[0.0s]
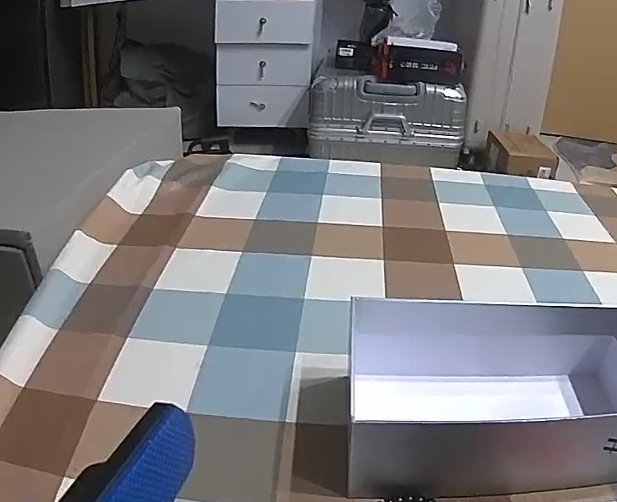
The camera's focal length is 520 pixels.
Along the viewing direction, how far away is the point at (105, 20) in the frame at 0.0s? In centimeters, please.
196.0
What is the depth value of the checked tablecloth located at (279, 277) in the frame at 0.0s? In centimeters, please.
43.5
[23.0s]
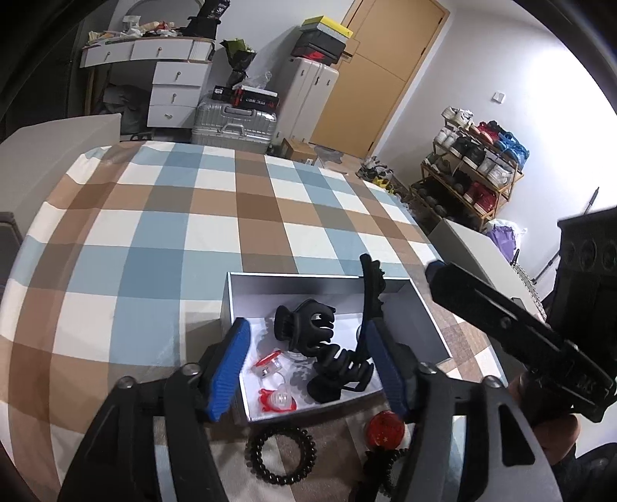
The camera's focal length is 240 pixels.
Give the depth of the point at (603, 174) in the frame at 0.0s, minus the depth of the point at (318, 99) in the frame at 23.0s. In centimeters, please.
50.7
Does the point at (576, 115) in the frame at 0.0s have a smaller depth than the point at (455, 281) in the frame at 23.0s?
no
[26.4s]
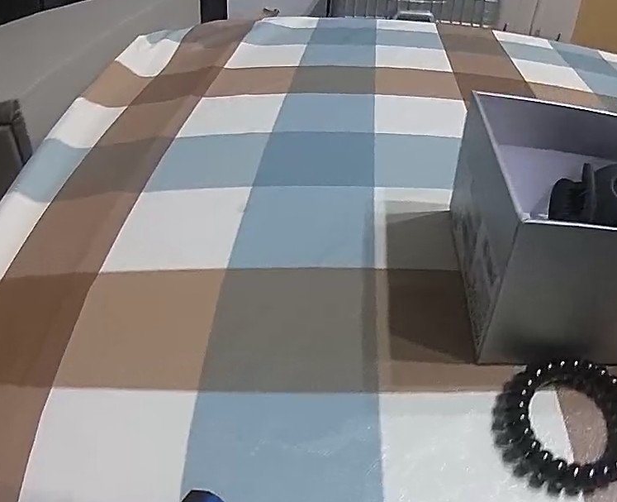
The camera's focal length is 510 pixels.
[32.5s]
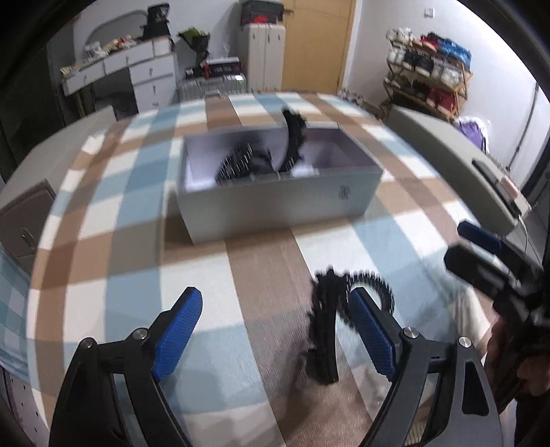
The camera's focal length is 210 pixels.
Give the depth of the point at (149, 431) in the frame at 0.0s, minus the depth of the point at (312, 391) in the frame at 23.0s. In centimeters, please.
-7.8
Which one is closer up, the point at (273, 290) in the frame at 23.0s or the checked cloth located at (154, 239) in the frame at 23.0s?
point at (273, 290) in the frame at 23.0s
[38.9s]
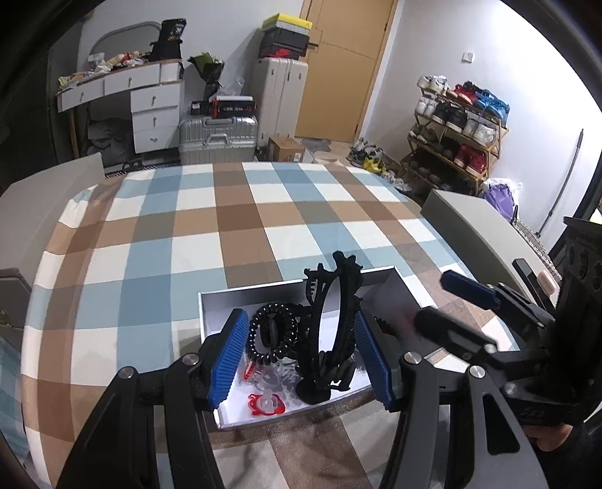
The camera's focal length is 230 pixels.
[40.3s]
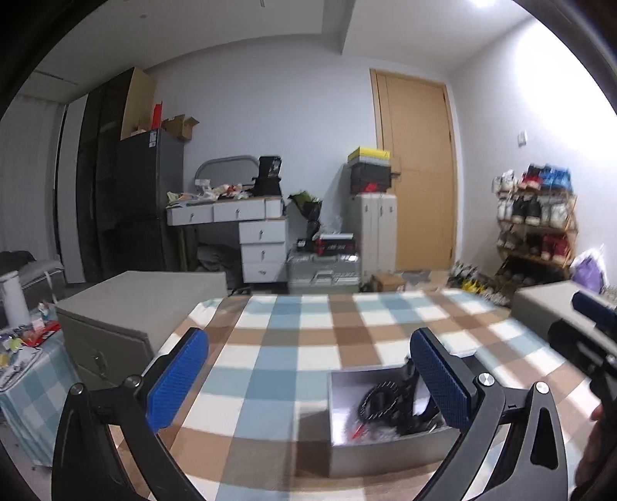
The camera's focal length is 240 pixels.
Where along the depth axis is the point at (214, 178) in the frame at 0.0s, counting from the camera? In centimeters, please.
59.9
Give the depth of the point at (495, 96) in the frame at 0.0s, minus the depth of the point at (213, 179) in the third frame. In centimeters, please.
135.0
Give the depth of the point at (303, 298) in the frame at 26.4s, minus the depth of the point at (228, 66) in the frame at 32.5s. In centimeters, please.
-81.8
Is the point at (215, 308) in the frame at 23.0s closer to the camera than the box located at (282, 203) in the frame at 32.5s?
no
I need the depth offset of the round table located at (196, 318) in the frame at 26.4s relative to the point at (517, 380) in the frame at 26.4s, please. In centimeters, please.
4.1
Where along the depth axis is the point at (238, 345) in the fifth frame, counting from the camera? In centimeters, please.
9.6
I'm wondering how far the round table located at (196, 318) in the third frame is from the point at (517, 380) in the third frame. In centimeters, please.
12.2
